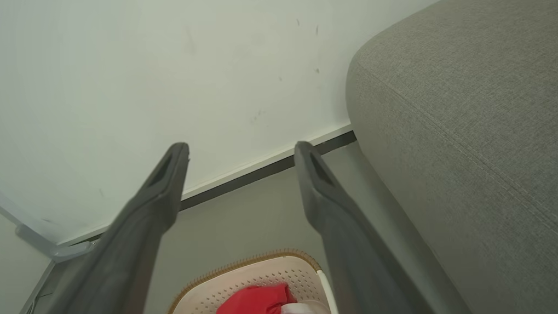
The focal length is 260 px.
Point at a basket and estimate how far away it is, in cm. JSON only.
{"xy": [288, 266], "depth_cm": 46.9}
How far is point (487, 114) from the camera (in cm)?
25.2
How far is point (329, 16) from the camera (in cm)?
58.5
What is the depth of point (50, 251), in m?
0.869
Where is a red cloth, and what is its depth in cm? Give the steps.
Pixel: (254, 303)
Edge pixels: (225, 301), (296, 301)
Apparent span = 296 - 225 = 71 px
Actual span ~ 13.4 cm
Distance from the camera = focal length * actual span / apparent span = 260 * 13.4 / 71 = 49.1 cm
